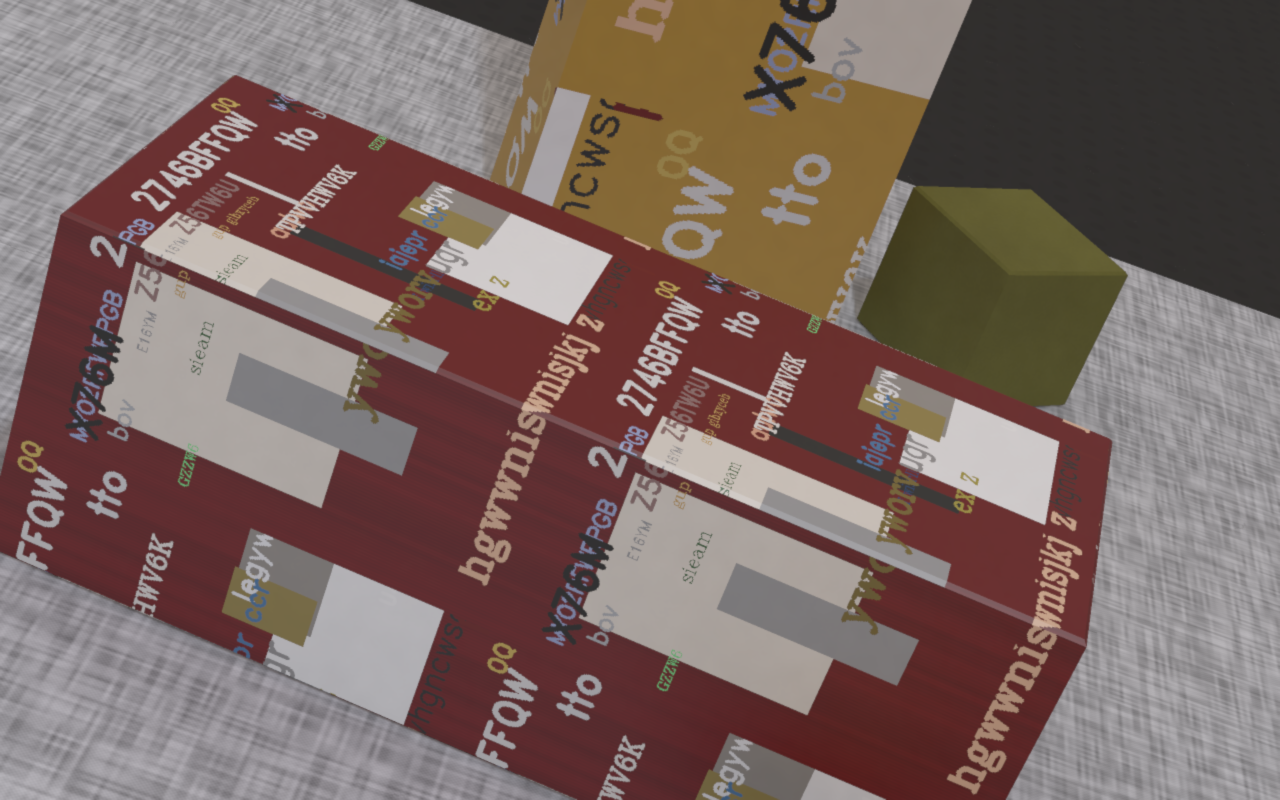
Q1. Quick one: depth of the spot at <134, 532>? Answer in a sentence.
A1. I'd say 426 mm.

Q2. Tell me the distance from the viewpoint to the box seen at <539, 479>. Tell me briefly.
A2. Roughly 401 mm.

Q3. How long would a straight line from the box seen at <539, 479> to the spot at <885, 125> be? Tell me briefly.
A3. Close to 215 mm.

